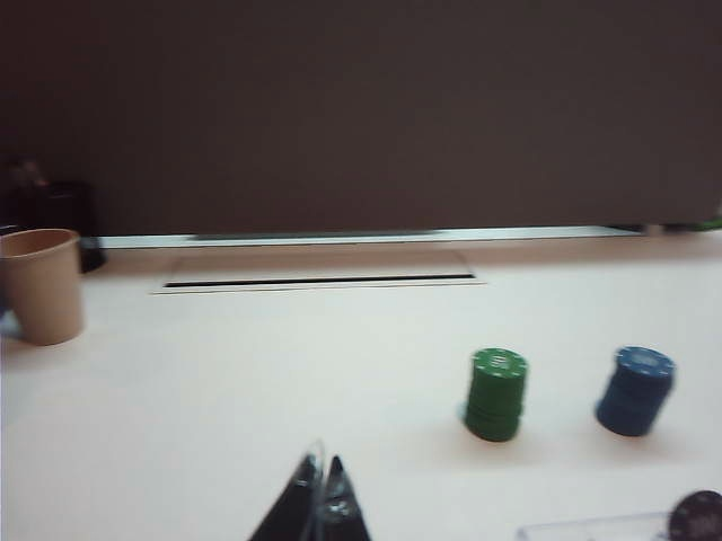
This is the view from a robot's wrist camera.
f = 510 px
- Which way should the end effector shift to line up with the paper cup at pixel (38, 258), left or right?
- left
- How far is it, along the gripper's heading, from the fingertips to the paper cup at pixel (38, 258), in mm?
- around 316 mm
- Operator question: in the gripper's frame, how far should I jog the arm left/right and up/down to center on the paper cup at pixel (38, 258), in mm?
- left 272 mm; down 120 mm
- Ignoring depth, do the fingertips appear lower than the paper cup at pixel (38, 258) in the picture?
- yes
